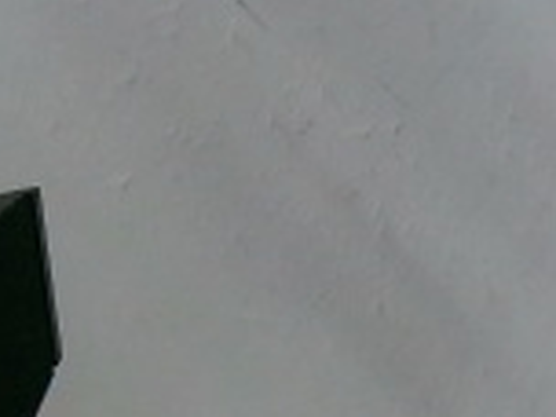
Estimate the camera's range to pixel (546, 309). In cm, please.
~26.4 cm

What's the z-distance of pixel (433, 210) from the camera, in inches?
~10.3 in

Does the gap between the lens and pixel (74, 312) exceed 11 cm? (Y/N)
Y

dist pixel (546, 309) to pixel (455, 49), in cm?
~9.2 cm

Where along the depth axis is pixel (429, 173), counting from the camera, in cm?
~26.1 cm

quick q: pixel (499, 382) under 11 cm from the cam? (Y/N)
N

